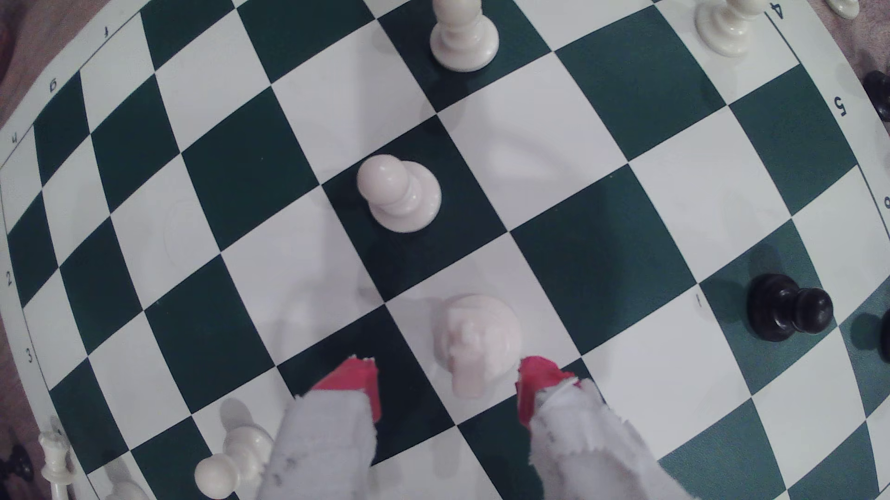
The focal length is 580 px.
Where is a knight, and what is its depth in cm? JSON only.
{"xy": [474, 336], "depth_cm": 13.1}
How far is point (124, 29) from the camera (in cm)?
15.7
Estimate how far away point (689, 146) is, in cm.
13.8
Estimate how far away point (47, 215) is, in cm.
15.6
